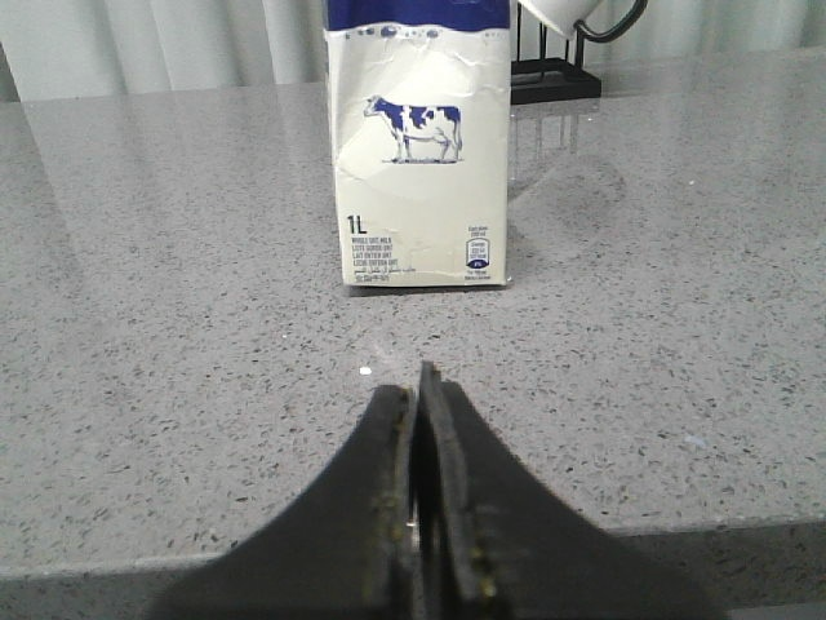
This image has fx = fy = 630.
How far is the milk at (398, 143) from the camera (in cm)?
25.6
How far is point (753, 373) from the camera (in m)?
0.226
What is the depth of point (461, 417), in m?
0.102
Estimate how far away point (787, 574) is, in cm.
17.7
